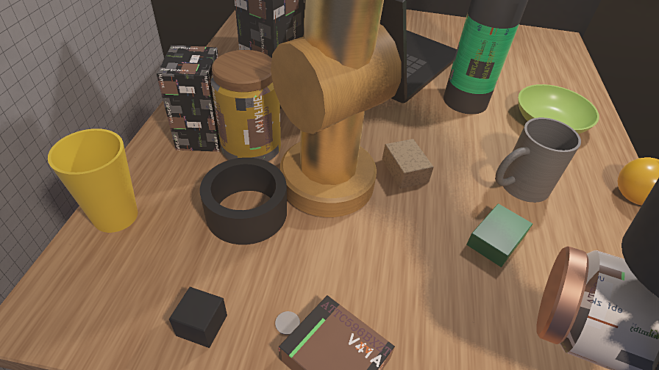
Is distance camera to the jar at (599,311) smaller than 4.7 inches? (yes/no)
No

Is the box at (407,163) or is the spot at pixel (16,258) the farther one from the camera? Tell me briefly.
The spot at pixel (16,258), it's more distant.

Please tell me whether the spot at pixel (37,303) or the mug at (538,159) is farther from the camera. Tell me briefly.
The mug at (538,159) sits farther back.

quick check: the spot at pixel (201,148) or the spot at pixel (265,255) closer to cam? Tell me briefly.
It's the spot at pixel (265,255).

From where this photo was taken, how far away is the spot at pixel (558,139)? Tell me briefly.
I'd estimate 23.0 inches.

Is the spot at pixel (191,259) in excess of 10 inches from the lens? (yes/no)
Yes

